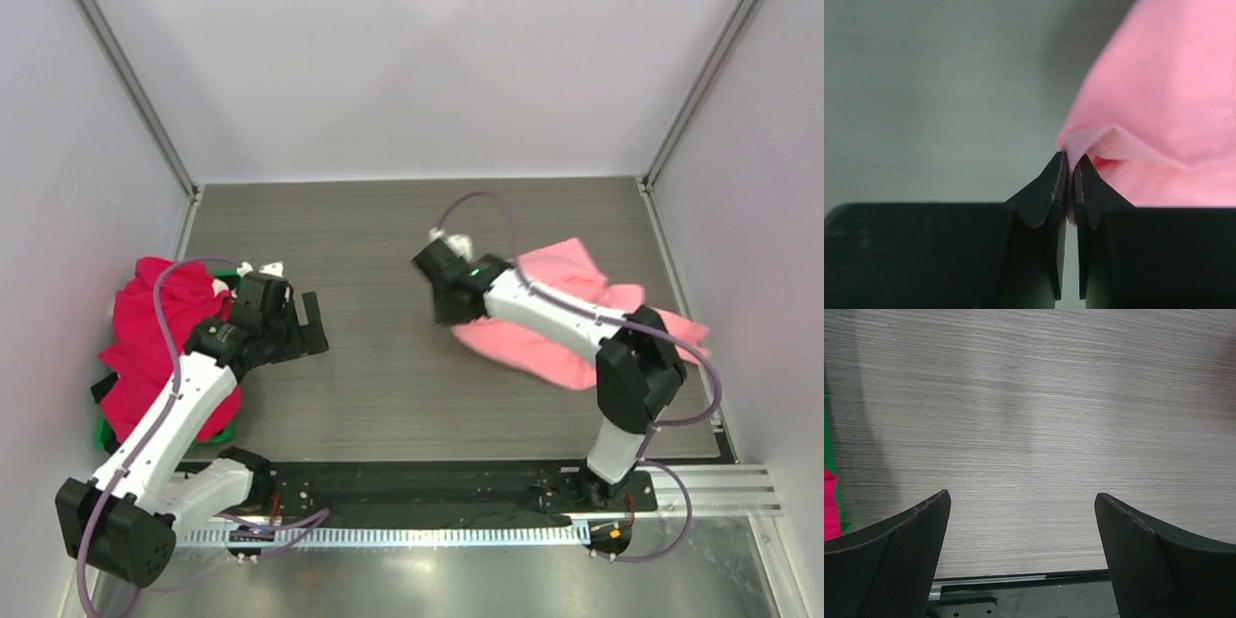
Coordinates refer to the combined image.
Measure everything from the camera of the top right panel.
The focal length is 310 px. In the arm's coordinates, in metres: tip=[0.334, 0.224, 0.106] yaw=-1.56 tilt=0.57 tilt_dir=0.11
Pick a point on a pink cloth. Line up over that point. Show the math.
Pink cloth: at (1155, 84)
Where the gripper would land: (1077, 125)
Offset right in the image ≈ 0.049 m
Offset up in the image ≈ 0.027 m
Image right, in the arm's axes = (cos(yaw), sin(yaw)) = (cos(-1.56), sin(-1.56)) = (0.011, -1.000)
Image up, in the arm's axes = (-sin(yaw), cos(yaw)) = (1.000, 0.011)
Move = offset right × image right + offset up × image up = 0.049 × (0.011, -1.000) + 0.027 × (1.000, 0.011) = (0.028, -0.049) m
Target = tip + move = (0.334, 0.224) + (0.028, -0.049) = (0.362, 0.175) m
Distance to move = √(0.028² + (-0.049)²) = 0.056 m
Lined up already (within 0.02 m)? 0.056 ≥ 0.02, so no
